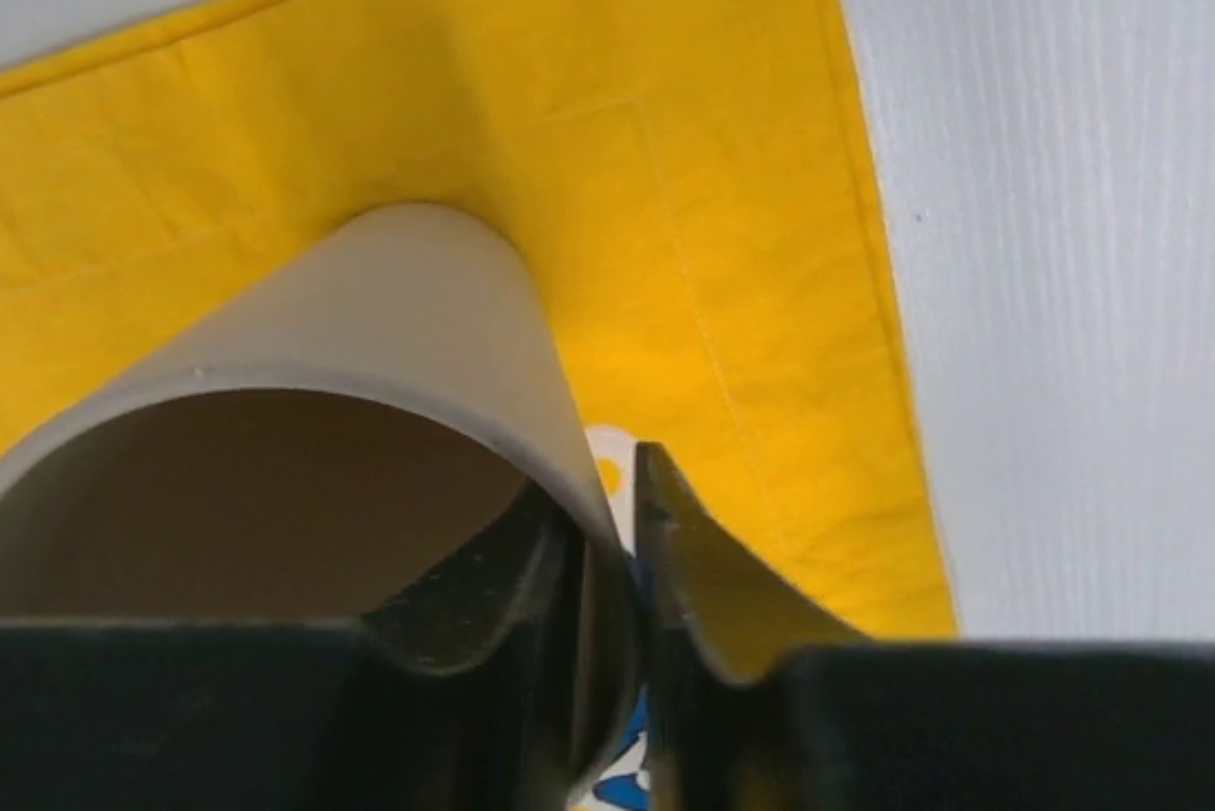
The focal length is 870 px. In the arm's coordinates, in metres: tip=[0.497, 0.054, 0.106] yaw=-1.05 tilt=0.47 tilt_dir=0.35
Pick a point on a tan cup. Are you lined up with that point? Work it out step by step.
Tan cup: at (365, 308)
Spot straight below the gripper: (607, 454)
Offset right in the picture: about -0.036 m
Offset up in the picture: about 0.031 m
Picture right, in the arm's axes = (cos(yaw), sin(yaw)) = (cos(-1.05), sin(-1.05)) = (0.498, -0.867)
Picture up, in the arm's axes = (-sin(yaw), cos(yaw)) = (0.867, 0.498)
Move = offset right * picture right + offset up * picture up = -0.036 * (0.498, -0.867) + 0.031 * (0.867, 0.498) = (0.009, 0.047) m
Goal = tip + move = (0.497, 0.054) + (0.009, 0.047) = (0.506, 0.101) m
Distance to move = sqrt(0.009^2 + 0.047^2) = 0.048 m
Lined up (within 0.02 m)? 0.048 >= 0.02, so no
